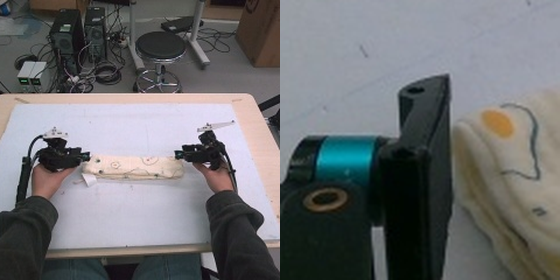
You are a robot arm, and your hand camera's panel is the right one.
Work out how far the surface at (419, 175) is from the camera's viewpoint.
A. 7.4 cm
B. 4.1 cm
A.
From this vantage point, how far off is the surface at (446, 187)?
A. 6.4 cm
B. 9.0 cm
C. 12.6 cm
B.
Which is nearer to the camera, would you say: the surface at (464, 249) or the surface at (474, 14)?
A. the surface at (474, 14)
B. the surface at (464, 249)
B.
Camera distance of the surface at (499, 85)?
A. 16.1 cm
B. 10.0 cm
A.
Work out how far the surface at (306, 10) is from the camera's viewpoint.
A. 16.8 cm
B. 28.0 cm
A.
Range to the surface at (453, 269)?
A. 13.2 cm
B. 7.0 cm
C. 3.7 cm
A.
